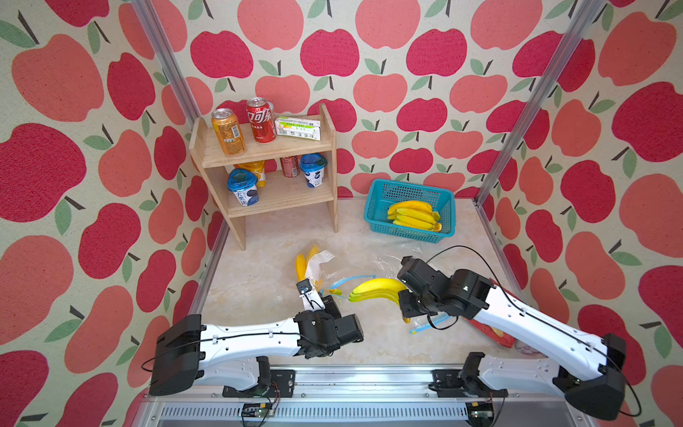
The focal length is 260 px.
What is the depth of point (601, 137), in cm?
68.4
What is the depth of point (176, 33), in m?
0.77
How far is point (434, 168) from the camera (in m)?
1.15
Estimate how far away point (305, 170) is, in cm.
90.3
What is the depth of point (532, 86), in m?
0.88
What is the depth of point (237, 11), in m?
0.73
